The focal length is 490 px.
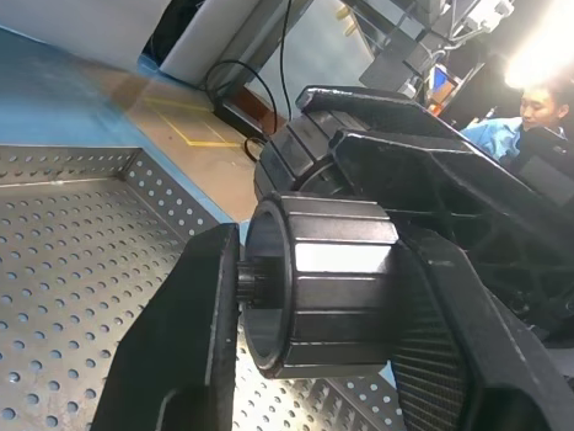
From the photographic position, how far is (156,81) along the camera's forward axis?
88.0 cm

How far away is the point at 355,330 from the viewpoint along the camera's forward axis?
0.085 metres

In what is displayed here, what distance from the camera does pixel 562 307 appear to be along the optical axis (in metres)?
0.136

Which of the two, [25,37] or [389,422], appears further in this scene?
[25,37]

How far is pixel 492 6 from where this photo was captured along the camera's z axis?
946 mm

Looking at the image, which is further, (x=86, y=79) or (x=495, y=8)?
(x=495, y=8)

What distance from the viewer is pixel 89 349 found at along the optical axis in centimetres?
27.7

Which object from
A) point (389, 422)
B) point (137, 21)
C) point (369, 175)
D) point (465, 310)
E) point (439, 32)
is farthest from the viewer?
point (439, 32)

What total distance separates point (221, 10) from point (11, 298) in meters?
0.796

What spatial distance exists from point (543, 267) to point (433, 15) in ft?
2.730

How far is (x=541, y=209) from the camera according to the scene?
0.122m

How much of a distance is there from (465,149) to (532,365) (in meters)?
0.062

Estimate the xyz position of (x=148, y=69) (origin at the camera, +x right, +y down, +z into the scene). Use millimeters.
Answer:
(-270, -284, 909)

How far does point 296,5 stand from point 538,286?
3.393 ft

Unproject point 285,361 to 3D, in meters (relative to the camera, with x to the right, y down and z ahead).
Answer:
(0.000, 0.025, 0.084)

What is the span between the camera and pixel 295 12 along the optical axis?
1.055 meters

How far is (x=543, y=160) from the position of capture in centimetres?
13.5

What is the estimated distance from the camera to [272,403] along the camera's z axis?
36.0 cm

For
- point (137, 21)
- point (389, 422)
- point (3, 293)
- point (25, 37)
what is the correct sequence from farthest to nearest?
point (137, 21), point (25, 37), point (389, 422), point (3, 293)

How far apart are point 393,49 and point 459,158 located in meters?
0.919

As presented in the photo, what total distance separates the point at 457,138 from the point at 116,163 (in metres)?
0.404

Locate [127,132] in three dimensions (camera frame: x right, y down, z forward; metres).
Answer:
(-0.205, -0.107, 0.604)

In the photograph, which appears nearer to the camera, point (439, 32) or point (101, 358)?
point (101, 358)
